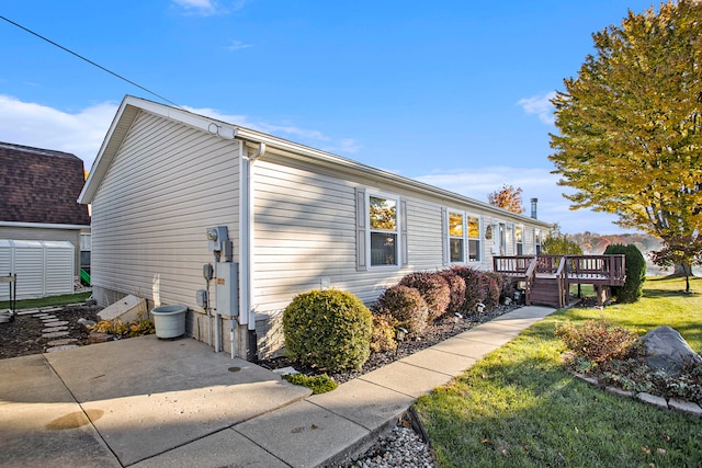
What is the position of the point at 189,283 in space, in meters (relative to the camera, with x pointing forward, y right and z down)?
(6.13, -2.85, 0.87)

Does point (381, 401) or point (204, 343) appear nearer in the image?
point (381, 401)

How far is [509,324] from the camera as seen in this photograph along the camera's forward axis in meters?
7.25

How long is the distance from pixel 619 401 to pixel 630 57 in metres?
13.7

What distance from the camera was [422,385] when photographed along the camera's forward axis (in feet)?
13.3

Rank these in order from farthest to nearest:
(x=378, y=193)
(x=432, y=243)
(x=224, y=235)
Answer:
(x=432, y=243) → (x=378, y=193) → (x=224, y=235)

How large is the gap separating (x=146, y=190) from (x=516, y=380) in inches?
309

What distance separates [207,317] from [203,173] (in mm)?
2363

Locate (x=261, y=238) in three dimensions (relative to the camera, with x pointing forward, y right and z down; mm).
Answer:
(5141, -1320, 65)

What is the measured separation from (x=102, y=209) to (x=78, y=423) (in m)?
8.73

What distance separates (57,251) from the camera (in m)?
12.1

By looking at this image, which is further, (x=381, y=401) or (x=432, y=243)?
(x=432, y=243)

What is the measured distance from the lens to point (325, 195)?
20.6ft

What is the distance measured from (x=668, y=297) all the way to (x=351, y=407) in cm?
1193

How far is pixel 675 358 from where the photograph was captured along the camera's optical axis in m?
4.09

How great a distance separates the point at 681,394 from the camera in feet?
11.5

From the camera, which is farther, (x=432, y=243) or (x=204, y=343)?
(x=432, y=243)

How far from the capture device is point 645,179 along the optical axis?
38.2 feet

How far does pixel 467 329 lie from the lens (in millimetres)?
6980

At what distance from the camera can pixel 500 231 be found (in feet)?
44.7

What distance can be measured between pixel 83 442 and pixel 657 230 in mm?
17900

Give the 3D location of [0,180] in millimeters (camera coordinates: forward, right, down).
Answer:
(12930, -13011, -1995)

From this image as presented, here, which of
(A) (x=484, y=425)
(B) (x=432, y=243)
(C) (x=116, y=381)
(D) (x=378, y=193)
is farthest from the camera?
(B) (x=432, y=243)
